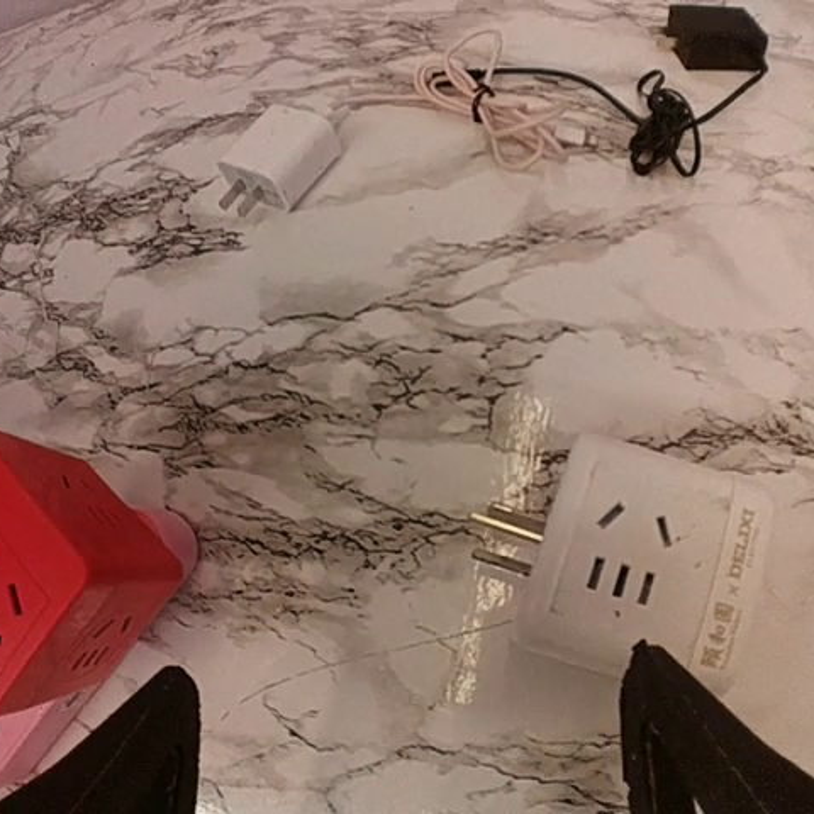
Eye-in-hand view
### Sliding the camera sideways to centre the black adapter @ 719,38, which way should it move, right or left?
Right.

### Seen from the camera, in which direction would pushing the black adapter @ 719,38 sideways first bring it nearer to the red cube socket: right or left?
Left.

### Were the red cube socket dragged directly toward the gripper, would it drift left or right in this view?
Right.

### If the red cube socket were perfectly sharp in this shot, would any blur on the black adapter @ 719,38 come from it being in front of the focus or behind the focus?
Behind the focus.

